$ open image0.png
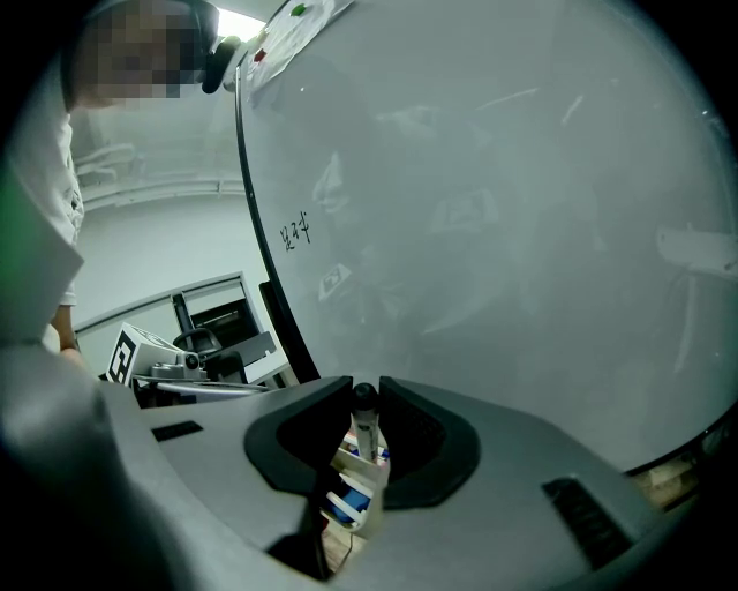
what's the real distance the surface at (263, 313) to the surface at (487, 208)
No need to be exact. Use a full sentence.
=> The 3D distance between the surface at (263, 313) and the surface at (487, 208) comes to 2.29 metres.
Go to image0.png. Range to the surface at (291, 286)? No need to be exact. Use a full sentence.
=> The camera sees the surface at (291, 286) at a depth of 0.18 metres.
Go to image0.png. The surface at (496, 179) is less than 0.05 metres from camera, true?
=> nope
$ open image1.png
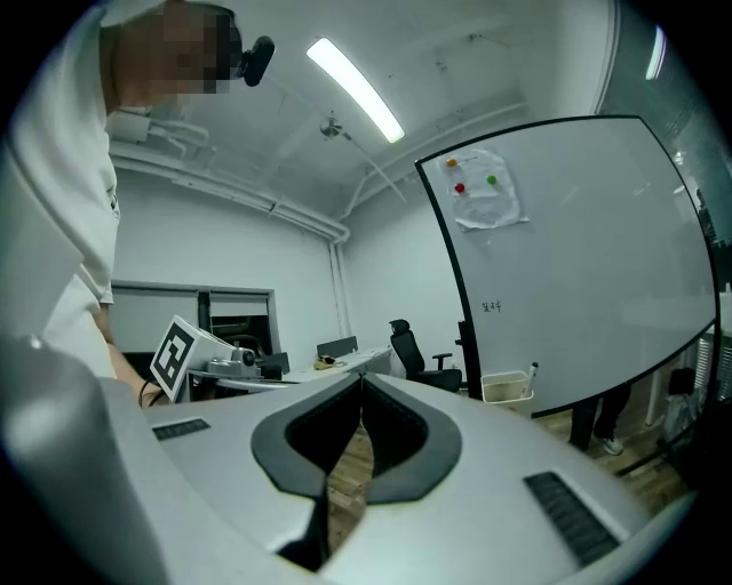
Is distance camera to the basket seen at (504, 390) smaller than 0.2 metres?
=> nope
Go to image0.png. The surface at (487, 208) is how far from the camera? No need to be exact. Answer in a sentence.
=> The camera's distance to the surface at (487, 208) comes out to 0.07 metres.
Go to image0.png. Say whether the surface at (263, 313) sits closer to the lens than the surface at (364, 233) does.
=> nope
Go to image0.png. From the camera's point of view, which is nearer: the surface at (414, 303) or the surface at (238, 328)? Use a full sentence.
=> Of the surface at (414, 303) and the surface at (238, 328), the one in front from the camera's view is the surface at (414, 303).
